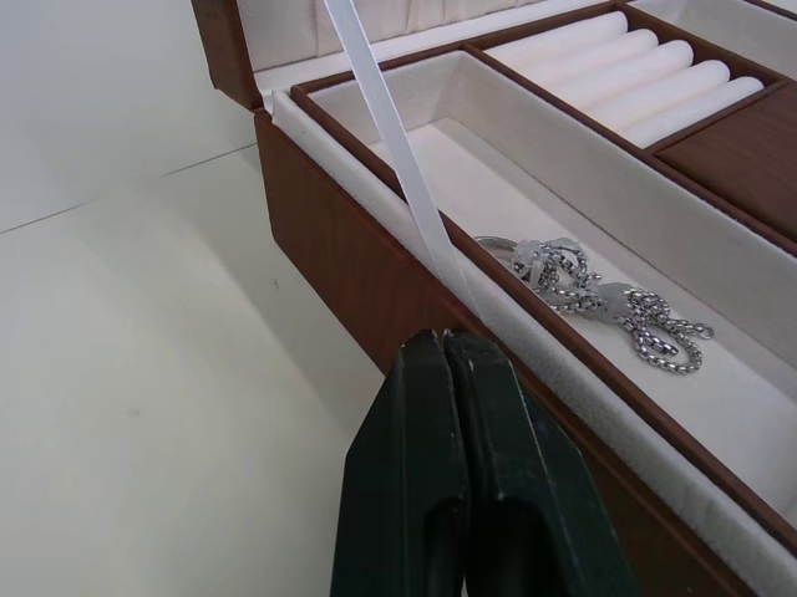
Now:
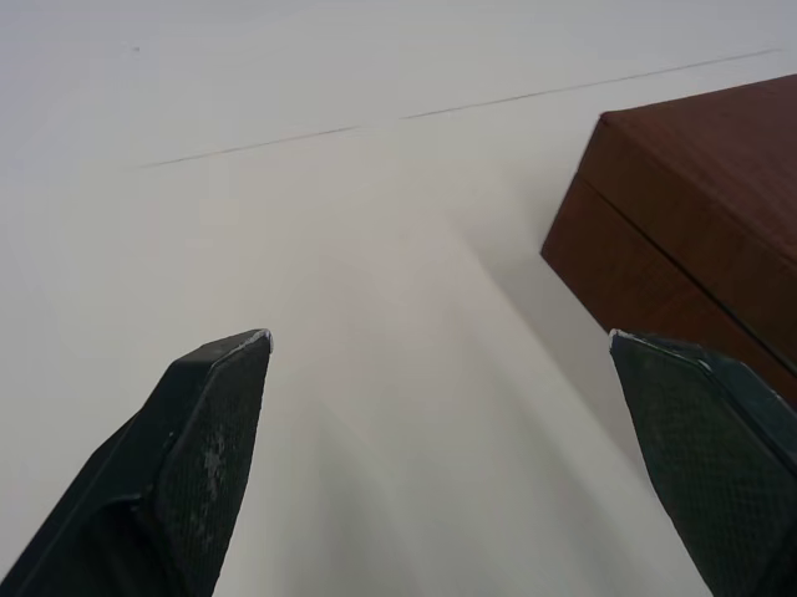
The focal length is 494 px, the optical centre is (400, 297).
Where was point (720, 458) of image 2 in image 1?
on the gripper
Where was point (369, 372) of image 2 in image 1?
out of view
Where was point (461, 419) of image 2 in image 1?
out of view
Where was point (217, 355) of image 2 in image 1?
on the gripper
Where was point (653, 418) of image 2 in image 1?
on the gripper
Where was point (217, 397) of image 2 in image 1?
on the gripper
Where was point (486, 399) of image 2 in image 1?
out of view
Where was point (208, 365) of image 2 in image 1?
on the gripper
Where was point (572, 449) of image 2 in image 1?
out of view
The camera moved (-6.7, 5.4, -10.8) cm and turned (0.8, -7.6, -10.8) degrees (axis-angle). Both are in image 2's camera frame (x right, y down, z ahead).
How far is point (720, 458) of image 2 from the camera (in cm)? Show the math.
In image 1: it moves with the camera, so can't triangulate
Depth by eye ≈ 6.7 cm
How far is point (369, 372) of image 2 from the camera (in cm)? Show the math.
In image 1: out of view, so can't triangulate
Depth by eye ≈ 19.4 cm
